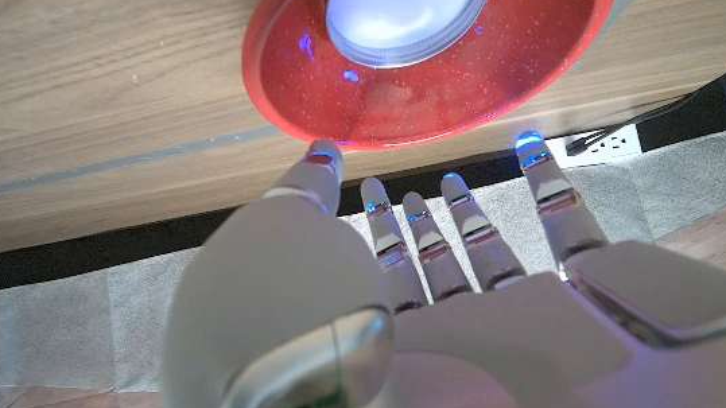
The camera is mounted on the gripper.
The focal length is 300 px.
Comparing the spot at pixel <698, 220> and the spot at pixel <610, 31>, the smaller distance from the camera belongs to the spot at pixel <610, 31>.
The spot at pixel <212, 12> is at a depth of 6 inches.
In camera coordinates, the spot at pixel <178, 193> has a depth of 18 inches.
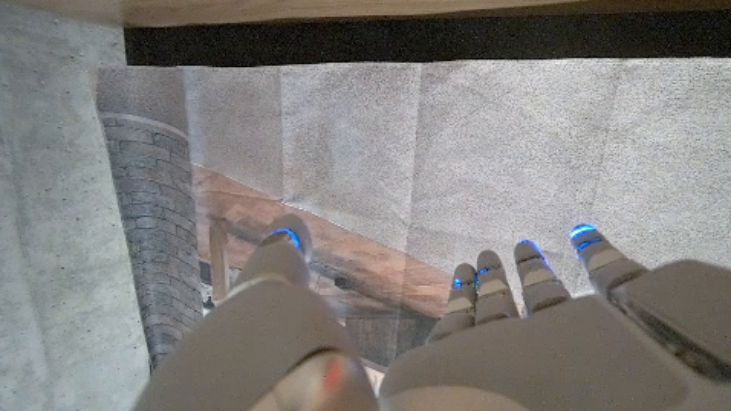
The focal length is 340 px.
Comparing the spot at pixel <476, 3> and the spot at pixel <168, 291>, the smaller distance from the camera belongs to the spot at pixel <476, 3>.
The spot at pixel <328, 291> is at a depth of 22 inches.
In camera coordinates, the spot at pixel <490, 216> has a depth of 16 inches.
